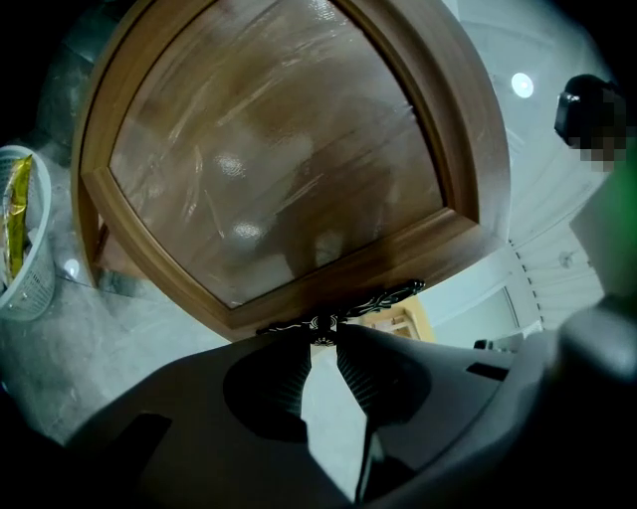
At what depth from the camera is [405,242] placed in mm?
95

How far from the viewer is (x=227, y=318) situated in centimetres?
13.1

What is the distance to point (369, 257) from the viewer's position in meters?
0.10

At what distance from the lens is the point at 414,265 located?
0.10 metres

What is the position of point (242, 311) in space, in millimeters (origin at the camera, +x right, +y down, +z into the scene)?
(-74, 56, 128)

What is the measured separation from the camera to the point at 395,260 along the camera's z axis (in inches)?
3.91

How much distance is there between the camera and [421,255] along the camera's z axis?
0.10 metres

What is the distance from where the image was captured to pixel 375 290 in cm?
10.9

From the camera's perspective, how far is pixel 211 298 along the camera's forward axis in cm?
12.5

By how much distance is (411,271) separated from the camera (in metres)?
0.10
